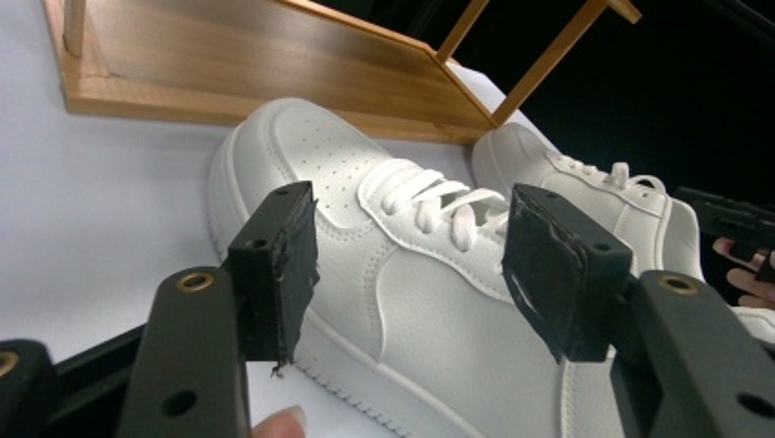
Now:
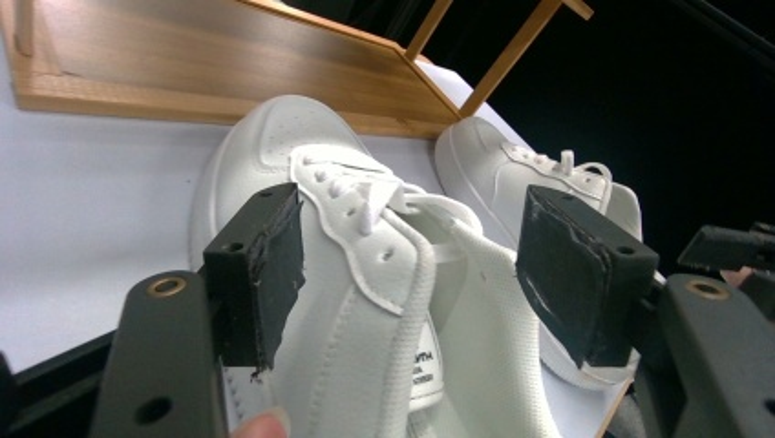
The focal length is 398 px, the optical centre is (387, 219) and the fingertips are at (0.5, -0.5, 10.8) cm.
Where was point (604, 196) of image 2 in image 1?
[663, 212]
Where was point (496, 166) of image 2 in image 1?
[541, 177]
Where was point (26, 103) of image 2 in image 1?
[75, 106]
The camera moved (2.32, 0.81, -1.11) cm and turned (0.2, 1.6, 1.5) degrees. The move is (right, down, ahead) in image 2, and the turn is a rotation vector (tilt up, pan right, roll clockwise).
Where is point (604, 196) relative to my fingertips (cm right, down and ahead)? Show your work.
In image 1: (663, 212)
Lens distortion: small
Corrected for the turn = (663, 212) rotated by (-0.2, -1.6, -1.5) degrees = (647, 207)
Parallax in x = 647 − 604 = 43 px
Pixels from centre = 647 − 387 = 260 px
Depth = (focal length × move right − pixels from centre × move ahead) / parallax = (398 × 2.32 − 260 × (-1.11)) / 43 = (923.36 − (-288.6)) / 43 = 1211.96 / 43 = 28.2 cm
Right of the camera = (x − centre x) × depth / focal length = (604 − 387) × 28.2 / 398 = 15.4 cm
Down from the camera = (y − centre y) × depth / focal length = (196 − 219) × 28.2 / 398 = -1.6 cm
From the fingertips = (right, down, depth) − fingertips = (15.4, -1.6, 28.2) − (0.5, -0.5, 10.8) = (14.9, -1.1, 17.4) cm
Between the fingers? no
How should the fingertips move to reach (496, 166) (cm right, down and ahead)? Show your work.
In image 1: (541, 177)
Lens distortion: small
Corrected for the turn = (541, 177) rotated by (-0.2, -1.6, -1.5) degrees = (527, 175)
Parallax in x = 527 − 496 = 31 px
Pixels from centre = 527 − 387 = 140 px
Depth = (focal length × move right − pixels from centre × move ahead) / parallax = (398 × 2.32 − 140 × (-1.11)) / 31 = (923.36 − (-155.4)) / 31 = 1078.76 / 31 = 34.8 cm
Right of the camera = (x − centre x) × depth / focal length = (496 − 387) × 34.8 / 398 = 9.5 cm
Down from the camera = (y − centre y) × depth / focal length = (166 − 219) × 34.8 / 398 = -4.6 cm
From the fingertips = (right, down, depth) − fingertips = (9.5, -4.6, 34.8) − (0.5, -0.5, 10.8) = (9.0, -4.1, 24.0) cm
Between the fingers? no
